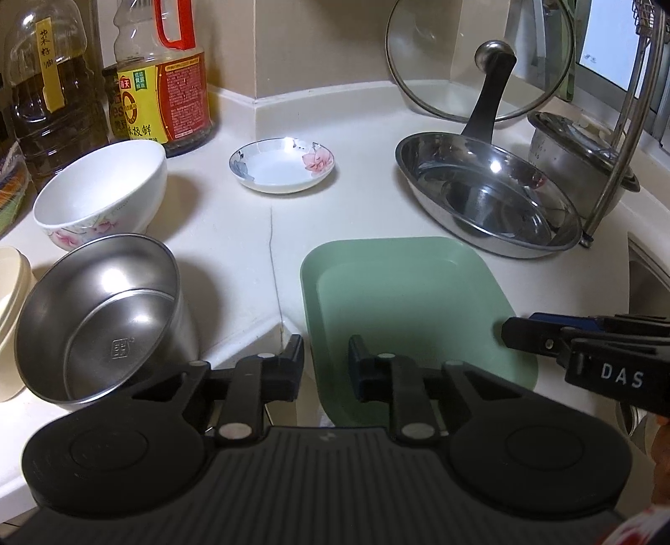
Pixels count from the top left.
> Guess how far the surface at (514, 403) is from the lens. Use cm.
~6.3 cm.
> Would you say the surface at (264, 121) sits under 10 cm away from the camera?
No.
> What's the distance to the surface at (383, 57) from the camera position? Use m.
~0.395 m.
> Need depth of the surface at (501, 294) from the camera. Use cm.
~19.9 cm.
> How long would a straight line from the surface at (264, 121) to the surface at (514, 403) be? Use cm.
~35.8 cm.
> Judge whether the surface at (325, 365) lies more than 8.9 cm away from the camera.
Yes.
